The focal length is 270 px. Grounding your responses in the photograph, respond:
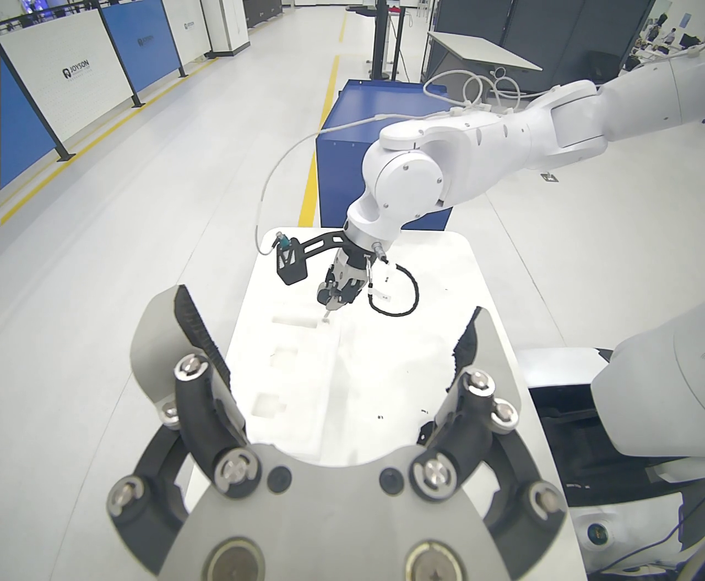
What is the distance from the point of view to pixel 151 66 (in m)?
3.322

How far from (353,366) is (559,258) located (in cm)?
178.6

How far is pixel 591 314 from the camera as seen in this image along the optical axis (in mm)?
1357

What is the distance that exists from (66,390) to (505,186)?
305.0cm

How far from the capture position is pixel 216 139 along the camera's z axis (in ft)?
8.283

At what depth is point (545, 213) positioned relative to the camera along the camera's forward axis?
189.8 centimetres

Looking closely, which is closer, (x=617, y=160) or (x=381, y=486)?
(x=381, y=486)

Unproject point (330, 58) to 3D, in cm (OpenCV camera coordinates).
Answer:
(-11.9, -404.2, 429.2)

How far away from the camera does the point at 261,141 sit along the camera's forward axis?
2.471 metres

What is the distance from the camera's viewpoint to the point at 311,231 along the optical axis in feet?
2.589

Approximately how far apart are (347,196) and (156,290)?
121.7 centimetres

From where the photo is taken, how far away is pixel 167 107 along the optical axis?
10.358 ft

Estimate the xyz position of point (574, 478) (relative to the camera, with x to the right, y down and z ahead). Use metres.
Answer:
(0.638, 0.491, 0.648)

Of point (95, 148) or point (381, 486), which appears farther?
point (95, 148)

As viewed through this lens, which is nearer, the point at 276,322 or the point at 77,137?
the point at 276,322

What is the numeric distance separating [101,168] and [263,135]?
151.1 centimetres

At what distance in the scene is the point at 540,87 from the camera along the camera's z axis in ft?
10.593
